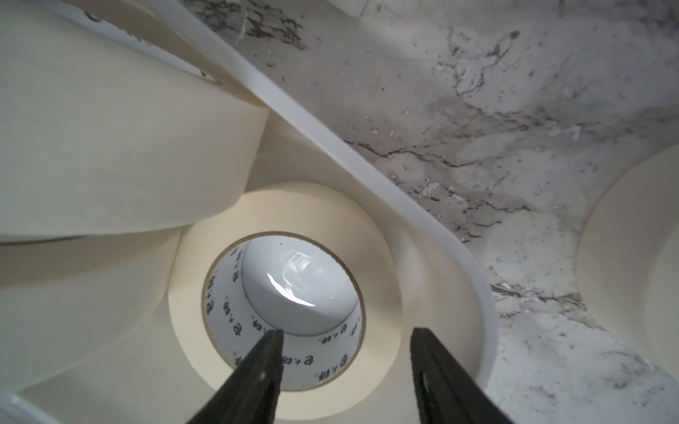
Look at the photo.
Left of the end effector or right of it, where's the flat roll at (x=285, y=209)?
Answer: For the flat roll at (x=285, y=209), it's left.
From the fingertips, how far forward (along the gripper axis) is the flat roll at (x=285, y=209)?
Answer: 34 mm more.
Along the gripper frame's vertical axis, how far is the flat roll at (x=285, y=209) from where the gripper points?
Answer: You'd move 40 mm up.
